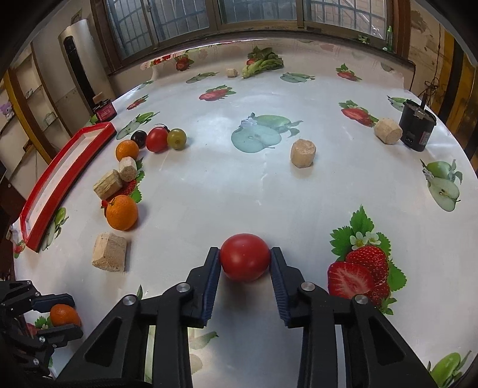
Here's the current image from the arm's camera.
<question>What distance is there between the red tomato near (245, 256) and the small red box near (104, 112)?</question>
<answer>about 0.527 meters</answer>
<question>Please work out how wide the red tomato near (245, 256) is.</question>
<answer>about 0.032 meters</answer>
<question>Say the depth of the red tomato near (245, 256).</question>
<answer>about 0.107 meters</answer>
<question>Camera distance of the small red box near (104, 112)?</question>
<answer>about 0.342 meters</answer>
